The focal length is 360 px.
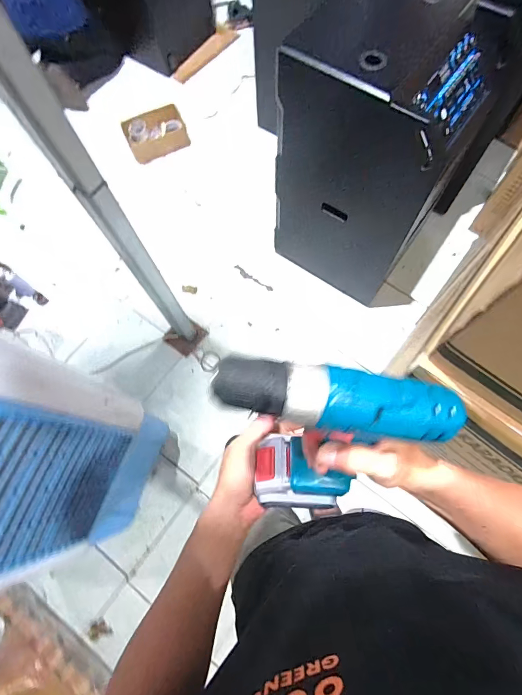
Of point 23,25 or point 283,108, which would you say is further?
point 23,25

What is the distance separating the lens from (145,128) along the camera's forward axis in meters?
1.888

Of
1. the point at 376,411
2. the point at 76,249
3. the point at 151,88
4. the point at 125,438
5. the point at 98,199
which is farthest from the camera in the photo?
the point at 151,88

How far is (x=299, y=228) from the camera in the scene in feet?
4.656

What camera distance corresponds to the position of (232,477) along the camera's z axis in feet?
1.232

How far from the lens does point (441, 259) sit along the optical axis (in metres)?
1.689

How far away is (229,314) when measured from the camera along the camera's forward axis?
1647 mm

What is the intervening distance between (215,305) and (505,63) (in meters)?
1.285

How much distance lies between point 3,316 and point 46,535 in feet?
4.319

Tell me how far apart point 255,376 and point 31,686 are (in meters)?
1.521

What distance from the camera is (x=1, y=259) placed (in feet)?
5.748

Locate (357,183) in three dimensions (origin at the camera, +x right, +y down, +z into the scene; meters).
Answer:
(0.306, -0.516, 1.137)

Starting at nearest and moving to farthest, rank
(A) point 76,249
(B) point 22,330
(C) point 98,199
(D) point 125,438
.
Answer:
1. (C) point 98,199
2. (D) point 125,438
3. (B) point 22,330
4. (A) point 76,249

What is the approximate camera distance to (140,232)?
1.716 m

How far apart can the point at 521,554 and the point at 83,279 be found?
74.22 inches

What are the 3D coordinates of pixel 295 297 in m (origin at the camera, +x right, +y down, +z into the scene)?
(0.166, -0.228, 1.675)

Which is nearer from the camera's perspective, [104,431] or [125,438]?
[104,431]

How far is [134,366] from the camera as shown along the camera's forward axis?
1539 mm

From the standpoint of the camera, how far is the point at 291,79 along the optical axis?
0.992 m

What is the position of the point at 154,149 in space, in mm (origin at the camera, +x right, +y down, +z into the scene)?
(-549, -1026, 1922)

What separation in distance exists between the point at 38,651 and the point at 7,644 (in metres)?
0.104

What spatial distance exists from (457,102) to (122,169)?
1.558 metres
